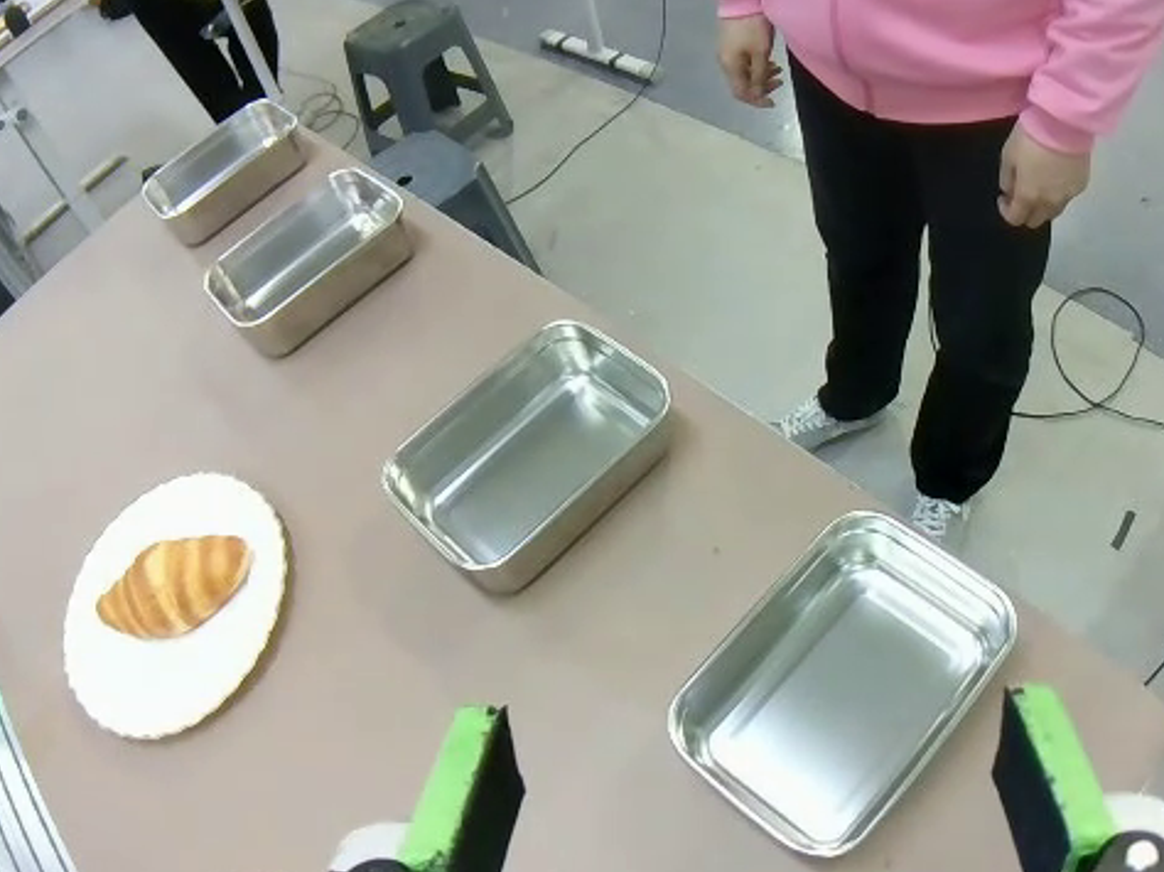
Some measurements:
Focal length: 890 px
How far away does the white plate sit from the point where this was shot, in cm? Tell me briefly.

Seen from the camera, the white plate lies at a depth of 54.5cm.

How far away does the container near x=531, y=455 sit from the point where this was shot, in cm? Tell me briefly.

Seen from the camera, the container near x=531, y=455 lies at a depth of 62.8cm.

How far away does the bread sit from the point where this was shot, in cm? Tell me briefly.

Seen from the camera, the bread lies at a depth of 55.6cm.

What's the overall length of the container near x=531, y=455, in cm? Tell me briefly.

The longest side of the container near x=531, y=455 is approximately 18.9cm.

